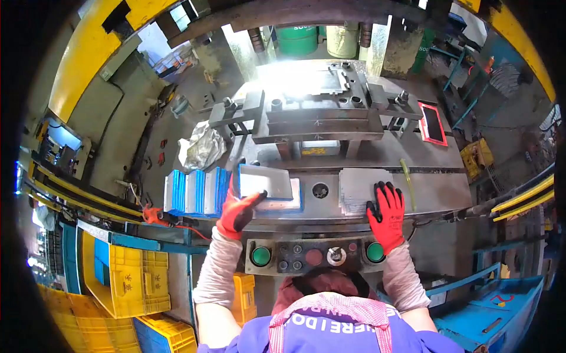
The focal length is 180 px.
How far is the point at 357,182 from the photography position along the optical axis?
1.501 ft

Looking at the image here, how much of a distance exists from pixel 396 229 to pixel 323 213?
0.200 meters

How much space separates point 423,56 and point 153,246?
12.200 feet

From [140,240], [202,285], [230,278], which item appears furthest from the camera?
[140,240]

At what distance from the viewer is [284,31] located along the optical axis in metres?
1.696

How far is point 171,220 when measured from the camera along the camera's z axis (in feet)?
1.884

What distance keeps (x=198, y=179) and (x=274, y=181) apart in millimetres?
244

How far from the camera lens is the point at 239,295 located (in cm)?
88.0

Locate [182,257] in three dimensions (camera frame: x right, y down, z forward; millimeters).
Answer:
(-516, 347, 673)

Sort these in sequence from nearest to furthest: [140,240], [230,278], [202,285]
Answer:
[202,285] < [230,278] < [140,240]

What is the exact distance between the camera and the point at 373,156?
1.713 ft

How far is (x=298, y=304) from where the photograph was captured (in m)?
0.245

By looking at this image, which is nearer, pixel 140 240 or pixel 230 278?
pixel 230 278

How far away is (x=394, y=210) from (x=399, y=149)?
249 mm

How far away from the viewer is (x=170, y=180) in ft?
1.657

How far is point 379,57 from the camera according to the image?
1.922ft

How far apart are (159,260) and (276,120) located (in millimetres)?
791

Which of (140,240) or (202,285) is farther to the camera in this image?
(140,240)

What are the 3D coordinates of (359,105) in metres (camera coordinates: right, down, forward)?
(0.147, -0.173, 0.355)

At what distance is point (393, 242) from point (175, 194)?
2.015ft

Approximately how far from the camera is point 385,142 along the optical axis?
534 mm

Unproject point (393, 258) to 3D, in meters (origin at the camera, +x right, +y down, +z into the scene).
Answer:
(0.234, 0.175, 0.348)
